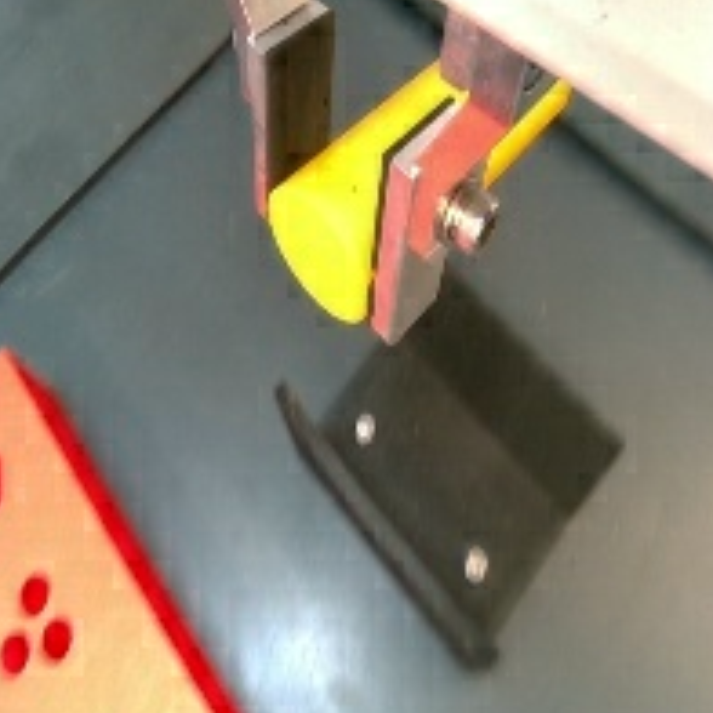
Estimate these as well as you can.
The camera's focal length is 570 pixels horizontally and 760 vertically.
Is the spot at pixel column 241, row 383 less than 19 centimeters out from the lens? No
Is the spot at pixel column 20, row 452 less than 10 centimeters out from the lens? No
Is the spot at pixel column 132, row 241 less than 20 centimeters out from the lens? No
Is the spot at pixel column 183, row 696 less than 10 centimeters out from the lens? No
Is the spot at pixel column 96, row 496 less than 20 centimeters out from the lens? No
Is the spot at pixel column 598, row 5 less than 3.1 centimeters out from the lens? No
